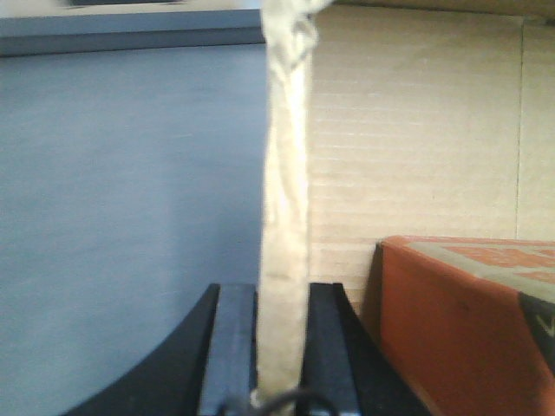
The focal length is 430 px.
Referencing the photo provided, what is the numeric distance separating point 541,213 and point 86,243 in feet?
1.529

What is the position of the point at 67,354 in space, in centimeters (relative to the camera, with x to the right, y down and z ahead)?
(-20.9, 17.2, 45.2)

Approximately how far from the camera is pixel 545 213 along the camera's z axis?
26.8 centimetres

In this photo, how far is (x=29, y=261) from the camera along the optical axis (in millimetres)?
501

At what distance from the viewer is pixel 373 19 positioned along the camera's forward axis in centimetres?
25.6

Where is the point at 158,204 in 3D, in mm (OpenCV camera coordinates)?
(-141, 20, 557)

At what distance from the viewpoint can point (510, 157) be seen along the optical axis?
0.267m

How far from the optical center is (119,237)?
1.735 feet

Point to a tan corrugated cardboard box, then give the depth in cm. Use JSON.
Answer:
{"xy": [417, 130], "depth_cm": 25.8}

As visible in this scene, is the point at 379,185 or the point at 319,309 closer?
the point at 319,309

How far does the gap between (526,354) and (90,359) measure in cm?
45.0

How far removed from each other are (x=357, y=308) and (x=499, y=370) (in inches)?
4.79

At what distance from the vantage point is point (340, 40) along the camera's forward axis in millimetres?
253

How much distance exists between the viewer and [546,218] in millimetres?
268

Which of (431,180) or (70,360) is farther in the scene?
(70,360)

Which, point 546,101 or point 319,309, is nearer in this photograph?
point 319,309

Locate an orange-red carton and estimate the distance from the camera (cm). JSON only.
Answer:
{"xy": [468, 321], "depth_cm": 13.1}

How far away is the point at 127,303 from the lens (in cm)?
48.8

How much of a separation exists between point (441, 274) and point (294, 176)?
90mm
